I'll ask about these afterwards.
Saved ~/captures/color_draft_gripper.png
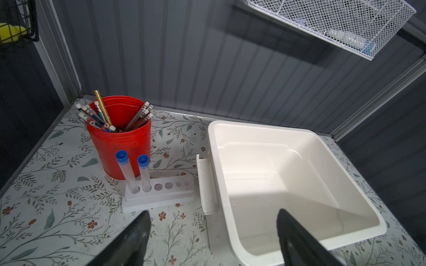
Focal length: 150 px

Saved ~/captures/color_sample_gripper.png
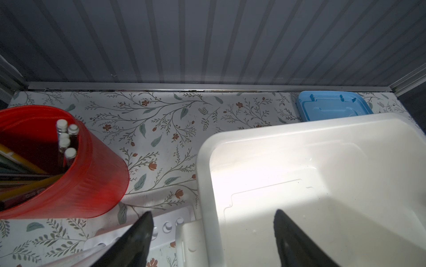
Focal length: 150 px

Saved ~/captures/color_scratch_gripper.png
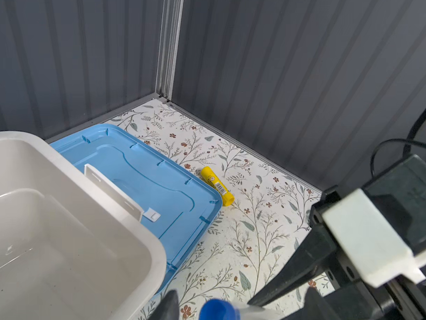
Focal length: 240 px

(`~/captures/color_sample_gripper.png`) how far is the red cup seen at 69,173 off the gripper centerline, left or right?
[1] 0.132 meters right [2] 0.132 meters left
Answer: 2
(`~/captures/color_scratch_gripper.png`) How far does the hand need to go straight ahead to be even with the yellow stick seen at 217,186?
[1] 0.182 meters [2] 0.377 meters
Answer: 2
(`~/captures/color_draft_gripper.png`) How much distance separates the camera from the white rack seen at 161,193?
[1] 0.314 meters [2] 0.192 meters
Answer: 1
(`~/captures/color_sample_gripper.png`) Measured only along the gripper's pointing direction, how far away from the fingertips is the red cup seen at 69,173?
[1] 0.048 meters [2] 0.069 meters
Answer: 1
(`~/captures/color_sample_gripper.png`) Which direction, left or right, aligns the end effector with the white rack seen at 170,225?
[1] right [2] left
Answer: 2
